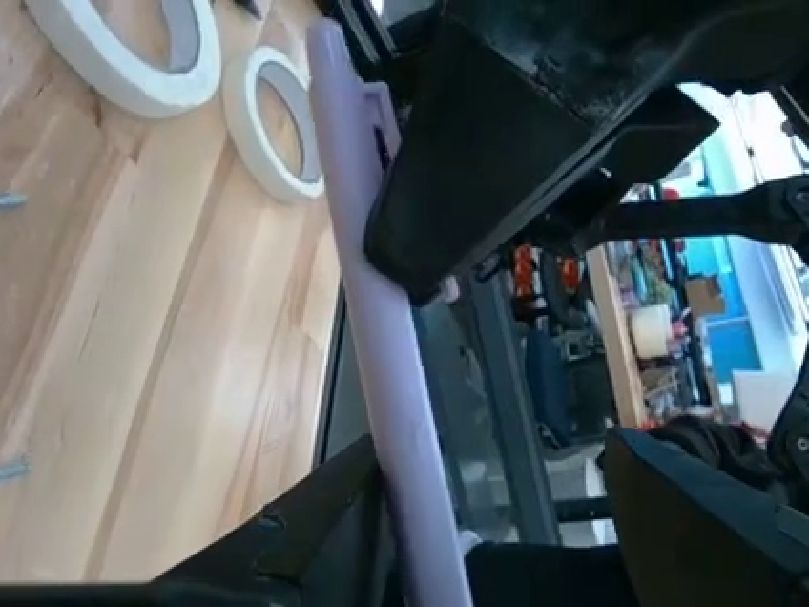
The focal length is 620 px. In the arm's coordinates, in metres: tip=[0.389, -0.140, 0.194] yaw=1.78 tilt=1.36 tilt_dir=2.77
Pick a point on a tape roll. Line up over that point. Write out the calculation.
Tape roll: pixel (266, 65)
Where the gripper would land: left of the picture
Offset right in the picture ≈ 0.071 m
Offset up in the picture ≈ 0.345 m
Picture right, in the arm's axes = (cos(yaw), sin(yaw)) = (cos(1.78), sin(1.78)) = (-0.208, 0.978)
Picture up, in the arm's axes = (-sin(yaw), cos(yaw)) = (-0.978, -0.208)
Move = offset right × picture right + offset up × picture up = 0.071 × (-0.208, 0.978) + 0.345 × (-0.978, -0.208) = (-0.352, -0.002) m
Target = tip + move = (0.389, -0.140) + (-0.352, -0.002) = (0.037, -0.142) m
Length of the move = √((-0.352)² + (-0.002)²) = 0.352 m
Lined up already (within 0.02 m)? 0.352 ≥ 0.02, so no
